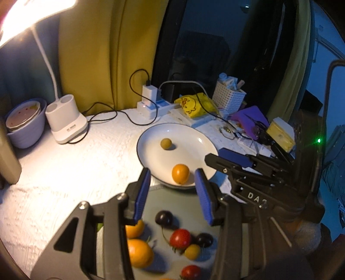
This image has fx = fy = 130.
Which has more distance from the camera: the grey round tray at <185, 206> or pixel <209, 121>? Pixel <209, 121>.
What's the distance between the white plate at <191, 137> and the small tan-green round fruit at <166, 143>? ~3 in.
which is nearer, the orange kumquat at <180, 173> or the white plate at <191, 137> The orange kumquat.
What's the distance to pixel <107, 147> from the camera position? ~11 in.
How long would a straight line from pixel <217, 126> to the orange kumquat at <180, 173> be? ~10 in.
